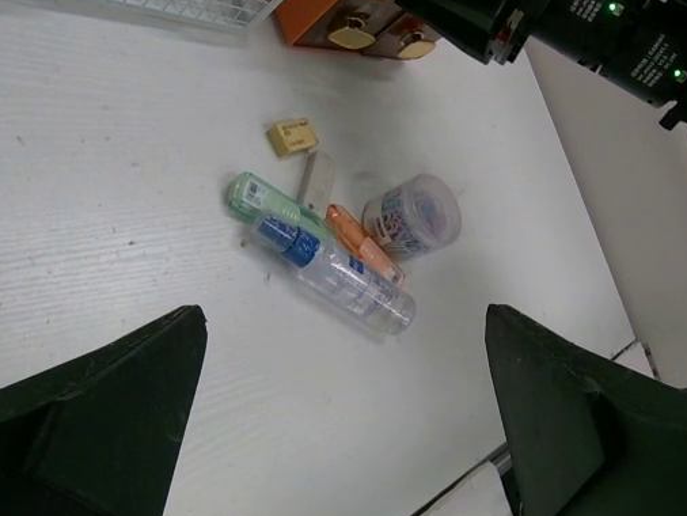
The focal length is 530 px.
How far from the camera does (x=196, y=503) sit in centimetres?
27.4

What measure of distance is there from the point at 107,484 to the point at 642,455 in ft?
0.283

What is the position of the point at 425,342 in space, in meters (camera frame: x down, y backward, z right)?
(0.068, -0.427, 0.066)

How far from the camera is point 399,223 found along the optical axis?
399 millimetres

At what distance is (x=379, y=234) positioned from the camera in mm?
411

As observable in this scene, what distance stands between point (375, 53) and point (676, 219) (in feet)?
1.517

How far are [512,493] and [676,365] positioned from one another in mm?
401

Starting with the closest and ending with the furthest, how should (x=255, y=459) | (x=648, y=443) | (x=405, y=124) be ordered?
(x=648, y=443) < (x=255, y=459) < (x=405, y=124)

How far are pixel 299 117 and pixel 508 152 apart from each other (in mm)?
318

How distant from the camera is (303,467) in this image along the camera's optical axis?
1.052ft

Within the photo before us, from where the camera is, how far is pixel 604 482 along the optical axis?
0.074 metres

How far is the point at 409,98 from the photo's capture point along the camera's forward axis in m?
0.522

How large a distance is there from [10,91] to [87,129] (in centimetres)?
3.9

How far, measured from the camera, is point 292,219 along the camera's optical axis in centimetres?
36.1

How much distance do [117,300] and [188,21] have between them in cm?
20.5

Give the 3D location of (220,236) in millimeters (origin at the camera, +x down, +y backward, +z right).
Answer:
(-13, -333, -76)

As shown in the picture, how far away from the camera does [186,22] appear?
36.8 cm

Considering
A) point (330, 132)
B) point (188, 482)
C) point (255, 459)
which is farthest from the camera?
point (330, 132)

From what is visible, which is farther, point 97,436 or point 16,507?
point 97,436

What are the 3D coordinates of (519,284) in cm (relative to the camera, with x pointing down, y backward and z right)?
(2.8, -55.2, 18.5)

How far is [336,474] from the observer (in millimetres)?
334

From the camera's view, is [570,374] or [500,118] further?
[500,118]

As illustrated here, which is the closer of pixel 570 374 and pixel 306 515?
pixel 570 374
